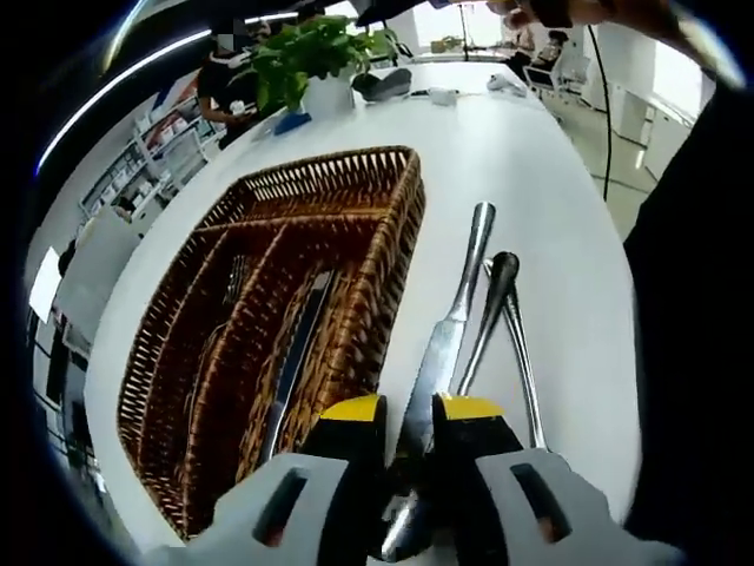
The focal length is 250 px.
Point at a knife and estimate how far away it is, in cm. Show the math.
Position in the image: (441, 354)
Edges: (436, 325), (463, 334)
Apparent size = sqrt((463 - 436)**2 + (334 - 325)**2) = 28 px
True size ~ 1.7 cm
Distance from the camera = focal length * true size / apparent size = 250 * 1.7 / 28 = 15.2 cm
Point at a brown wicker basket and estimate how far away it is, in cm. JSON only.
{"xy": [308, 236], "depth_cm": 17.7}
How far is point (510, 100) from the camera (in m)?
0.404
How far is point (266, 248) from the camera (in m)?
0.198
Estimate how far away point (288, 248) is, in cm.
17.1
